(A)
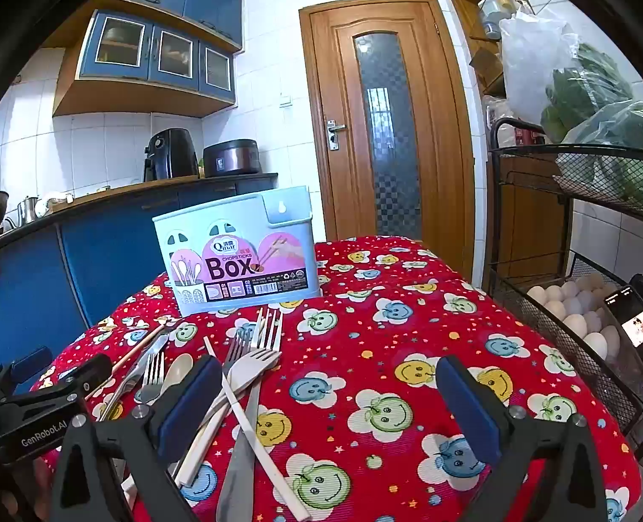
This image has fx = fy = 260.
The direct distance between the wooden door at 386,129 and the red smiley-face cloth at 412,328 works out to 1.346 metres.
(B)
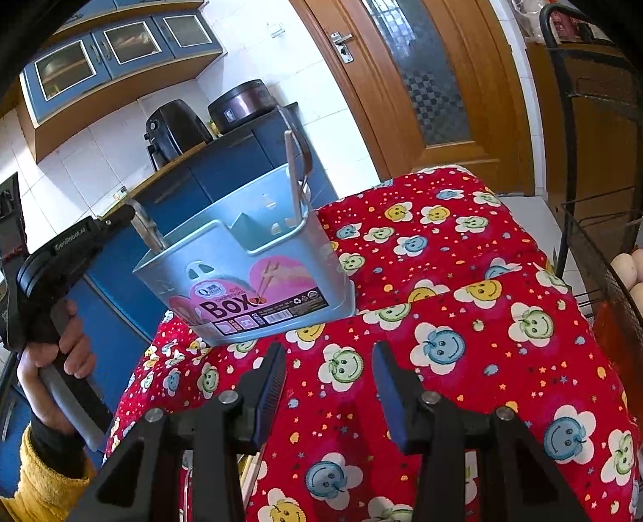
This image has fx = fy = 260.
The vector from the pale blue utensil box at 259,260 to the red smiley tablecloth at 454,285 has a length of 0.162 metres.
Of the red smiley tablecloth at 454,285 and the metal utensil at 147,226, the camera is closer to the red smiley tablecloth.
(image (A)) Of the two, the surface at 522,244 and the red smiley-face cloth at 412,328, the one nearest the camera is the red smiley-face cloth at 412,328.
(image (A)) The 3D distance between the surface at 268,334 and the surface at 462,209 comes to 1.376 metres.
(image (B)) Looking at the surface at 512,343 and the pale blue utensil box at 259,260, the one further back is the pale blue utensil box at 259,260.
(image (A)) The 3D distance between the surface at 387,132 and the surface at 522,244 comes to 0.908 metres.
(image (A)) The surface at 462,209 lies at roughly 1.274 metres from the camera.
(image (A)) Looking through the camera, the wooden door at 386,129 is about 1.269 metres away.
